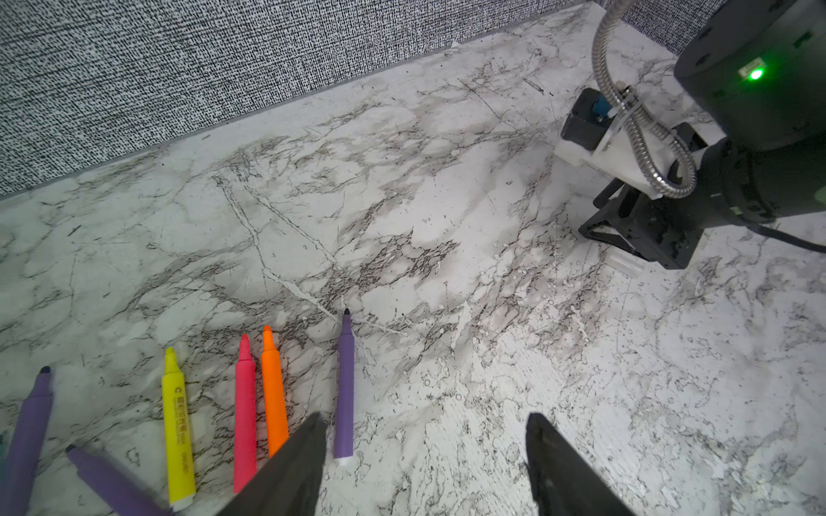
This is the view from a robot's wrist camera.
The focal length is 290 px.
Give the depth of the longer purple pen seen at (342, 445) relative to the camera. 23 cm
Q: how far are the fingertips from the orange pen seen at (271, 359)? 21 cm
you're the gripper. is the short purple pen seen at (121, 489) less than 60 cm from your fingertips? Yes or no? Yes
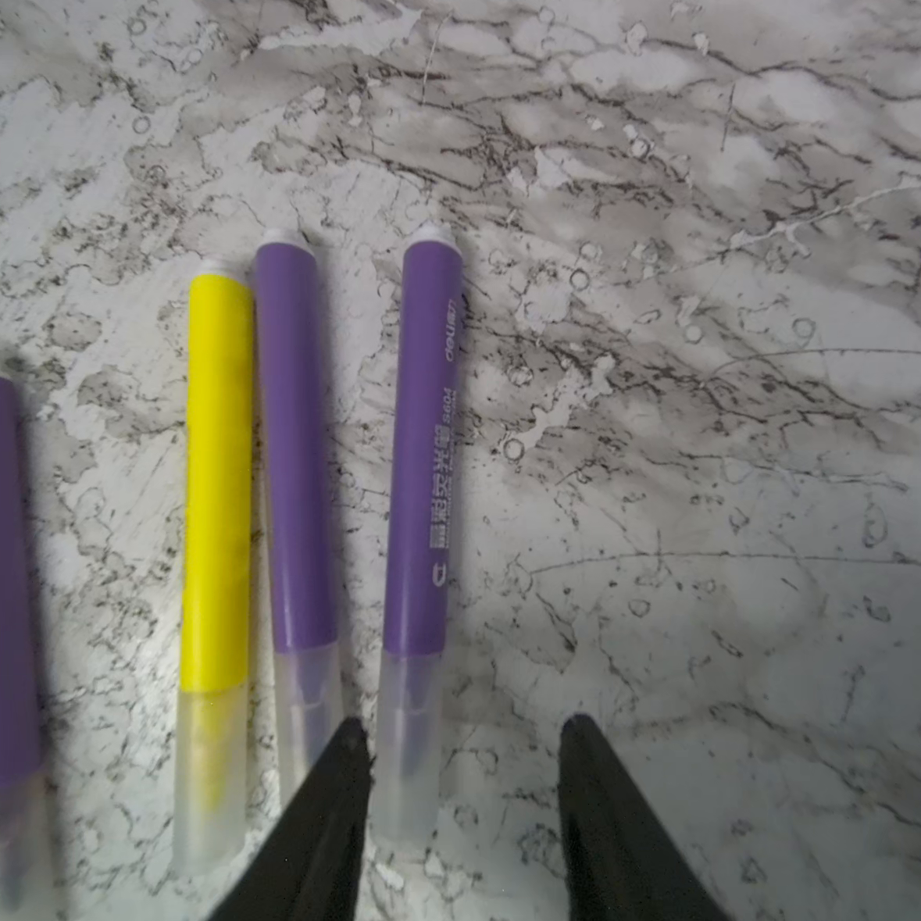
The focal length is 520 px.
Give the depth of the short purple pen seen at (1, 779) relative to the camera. 12 cm
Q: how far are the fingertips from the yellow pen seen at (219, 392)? 10 cm
